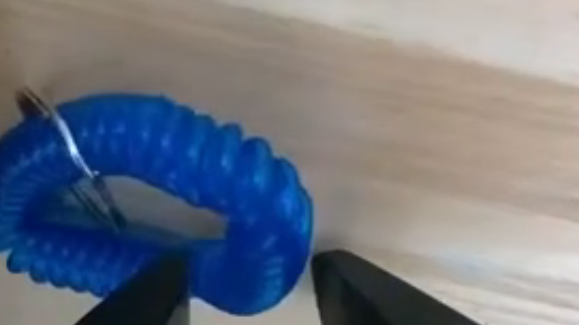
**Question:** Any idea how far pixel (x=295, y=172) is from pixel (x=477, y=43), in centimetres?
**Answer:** Approximately 2.9 centimeters

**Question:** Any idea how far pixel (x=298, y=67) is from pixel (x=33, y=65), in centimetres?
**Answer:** Approximately 3.8 centimeters

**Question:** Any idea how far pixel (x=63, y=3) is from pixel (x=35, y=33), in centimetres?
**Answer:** Approximately 0.7 centimeters

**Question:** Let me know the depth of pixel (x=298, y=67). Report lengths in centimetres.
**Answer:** Approximately 9.0 centimeters

